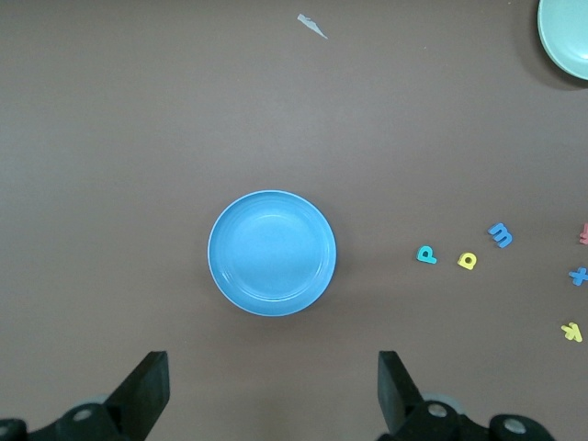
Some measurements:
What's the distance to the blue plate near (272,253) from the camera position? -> ~567 mm
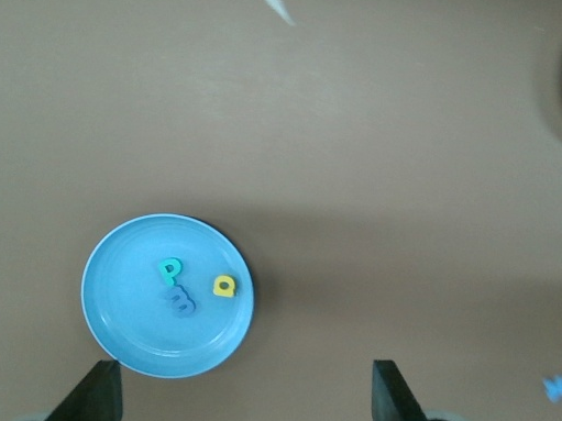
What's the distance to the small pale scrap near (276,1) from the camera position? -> ~468 mm
